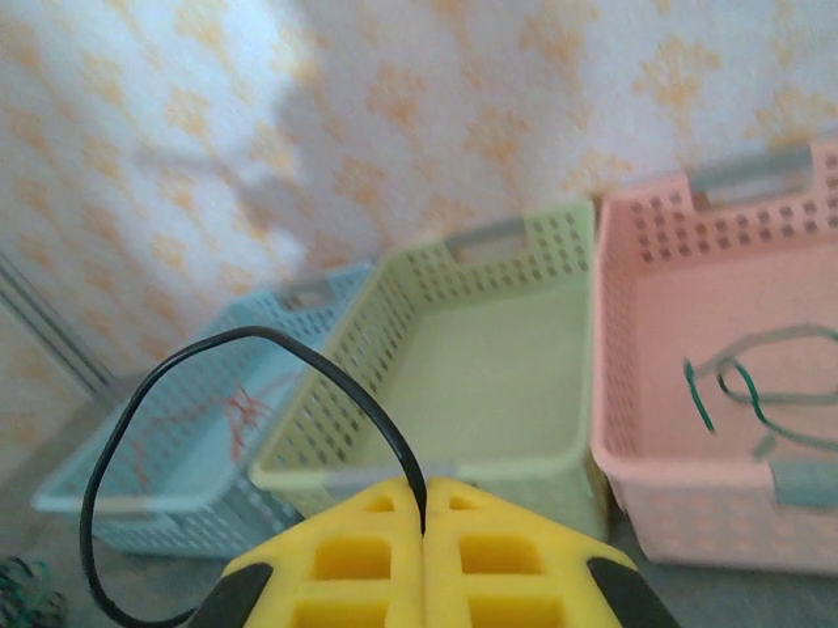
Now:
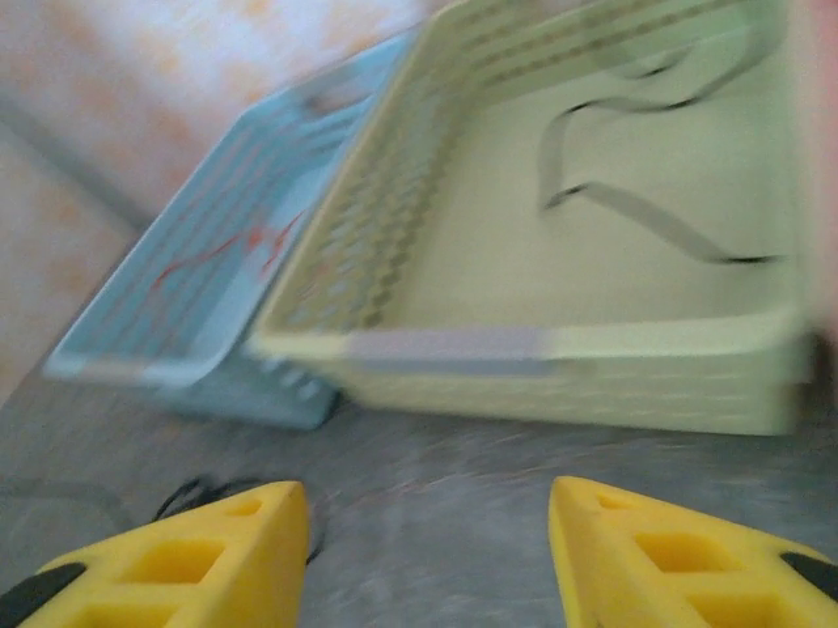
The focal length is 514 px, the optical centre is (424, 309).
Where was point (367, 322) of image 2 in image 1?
[334, 462]
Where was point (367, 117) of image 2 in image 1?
[342, 316]
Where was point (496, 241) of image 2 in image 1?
[431, 409]
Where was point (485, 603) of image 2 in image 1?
out of view
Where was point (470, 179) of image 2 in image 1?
[412, 364]
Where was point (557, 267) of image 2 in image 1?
[473, 427]
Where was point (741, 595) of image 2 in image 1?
on the gripper
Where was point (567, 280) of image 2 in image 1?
[480, 436]
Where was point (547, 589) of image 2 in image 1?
out of view
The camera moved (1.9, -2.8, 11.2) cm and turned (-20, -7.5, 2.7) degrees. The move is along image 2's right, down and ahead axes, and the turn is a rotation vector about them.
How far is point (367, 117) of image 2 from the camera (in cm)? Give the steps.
Same point in image 1: (342, 316)
Lens distortion: small
With the camera's turn undone = (342, 316) rotated by (20, 7.5, -2.7) degrees = (404, 133)
Disparity in x = 404 - 367 = 37 px
Pixels from centre = 404 - 424 = -20 px
Depth = (focal length · move right - pixels from centre · move ahead) / disparity = (514 · 1.9 - (-20) · 11.2) / 37 = (976.6 - (-224)) / 37 = 1200.6 / 37 = 32.4 cm
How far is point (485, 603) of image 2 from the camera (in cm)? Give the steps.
Same point in image 1: out of view, so can't triangulate
Depth by eye ≈ 19.3 cm
